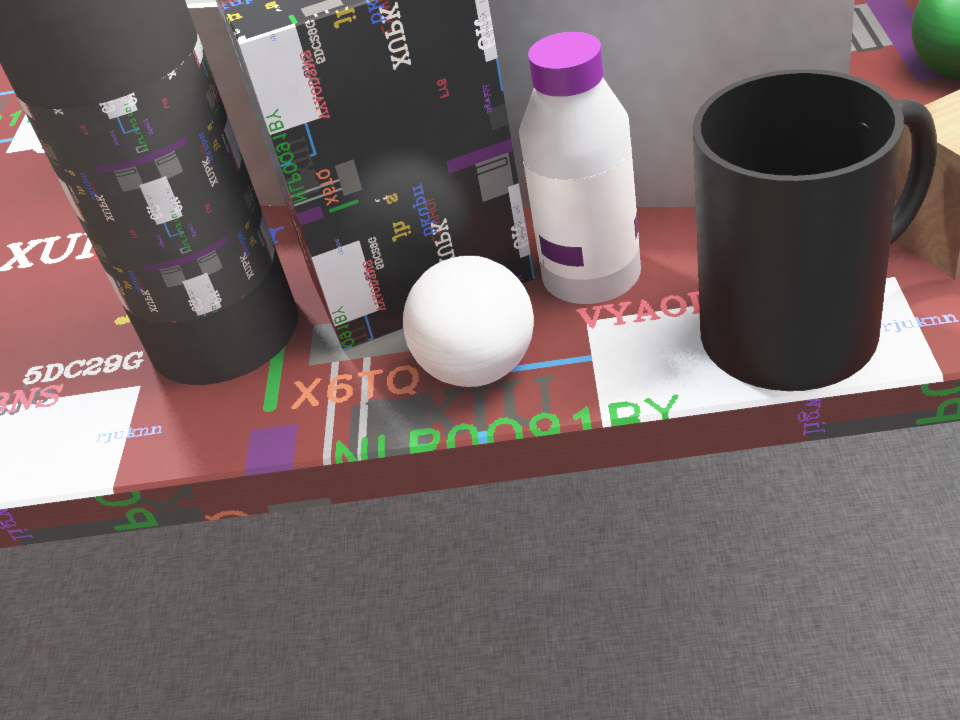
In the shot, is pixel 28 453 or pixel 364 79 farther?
pixel 28 453

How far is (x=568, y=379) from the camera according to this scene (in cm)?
48.7

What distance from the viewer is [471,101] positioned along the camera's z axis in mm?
467

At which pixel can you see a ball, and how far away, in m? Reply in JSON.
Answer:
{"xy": [468, 321], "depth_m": 0.454}

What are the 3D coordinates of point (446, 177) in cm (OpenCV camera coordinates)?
(-1.5, -8.0, 48.5)

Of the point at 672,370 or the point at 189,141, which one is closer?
the point at 189,141

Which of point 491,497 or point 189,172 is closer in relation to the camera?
point 189,172

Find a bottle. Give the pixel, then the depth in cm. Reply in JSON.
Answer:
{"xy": [579, 173], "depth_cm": 47.1}

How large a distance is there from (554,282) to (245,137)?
0.196 m

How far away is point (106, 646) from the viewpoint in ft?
4.798

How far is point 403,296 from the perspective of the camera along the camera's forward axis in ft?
1.697

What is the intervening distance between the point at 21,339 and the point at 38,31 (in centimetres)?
21.8

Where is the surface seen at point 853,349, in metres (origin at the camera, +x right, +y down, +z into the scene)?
(0.152, -0.004, 0.451)

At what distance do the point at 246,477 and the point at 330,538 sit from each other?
3.533 ft

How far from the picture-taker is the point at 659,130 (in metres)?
0.535

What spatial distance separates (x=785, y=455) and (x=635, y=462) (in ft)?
3.570

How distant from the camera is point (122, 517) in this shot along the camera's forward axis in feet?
1.625

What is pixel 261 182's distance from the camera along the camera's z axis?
2.018 feet

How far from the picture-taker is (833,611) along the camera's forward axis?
1.326 m
